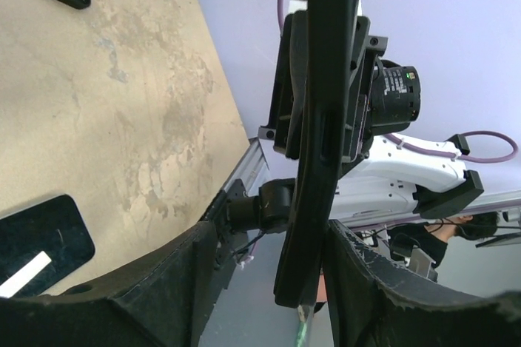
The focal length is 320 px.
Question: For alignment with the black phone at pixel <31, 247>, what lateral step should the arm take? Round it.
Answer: Left 8 inches.

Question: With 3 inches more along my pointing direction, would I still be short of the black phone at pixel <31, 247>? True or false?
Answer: False.

